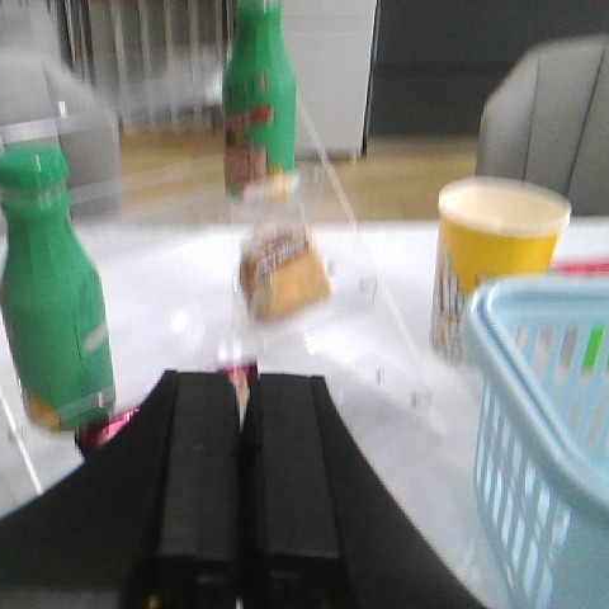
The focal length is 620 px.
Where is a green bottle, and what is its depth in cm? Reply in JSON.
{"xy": [50, 291], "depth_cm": 38.8}
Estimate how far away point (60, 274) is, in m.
0.389
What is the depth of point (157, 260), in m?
0.888
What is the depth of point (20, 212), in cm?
36.5
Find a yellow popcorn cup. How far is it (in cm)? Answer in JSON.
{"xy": [492, 222], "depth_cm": 59.2}
